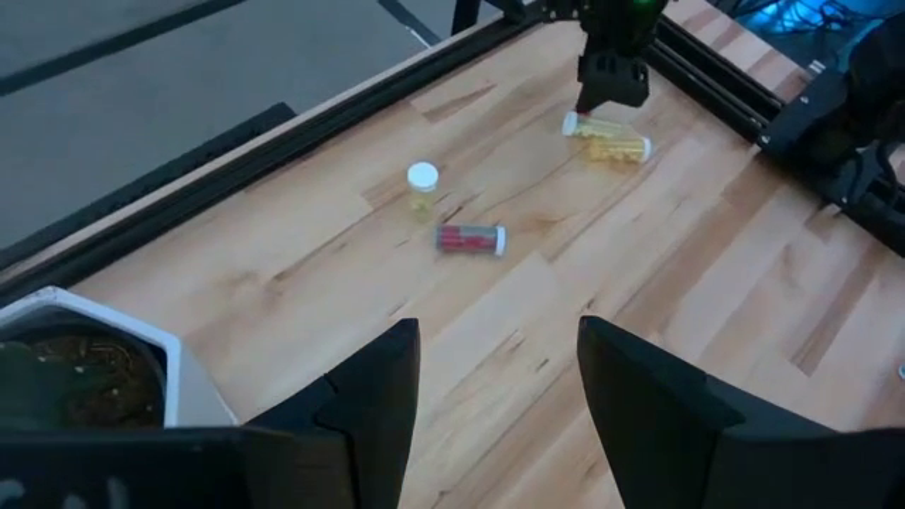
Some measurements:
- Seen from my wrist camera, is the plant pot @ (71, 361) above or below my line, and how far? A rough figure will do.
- I'd say 7 centimeters down.
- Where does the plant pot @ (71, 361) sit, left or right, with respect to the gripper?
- Confirmed: left.
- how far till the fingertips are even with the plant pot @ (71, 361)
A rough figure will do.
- 10 centimeters in the pointing direction.
